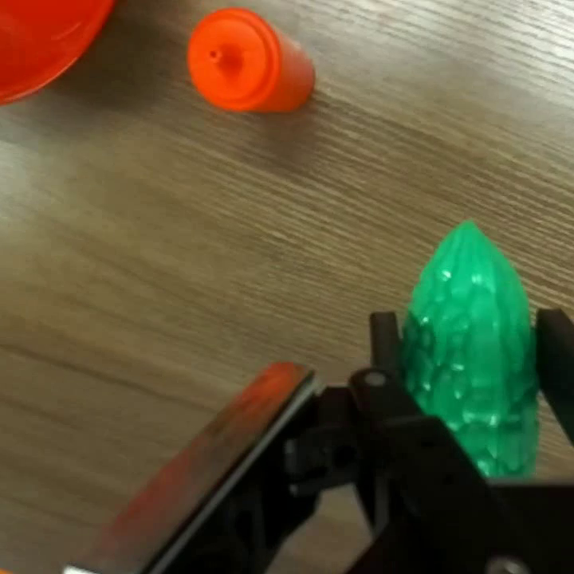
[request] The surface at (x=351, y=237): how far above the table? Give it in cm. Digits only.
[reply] 0.0
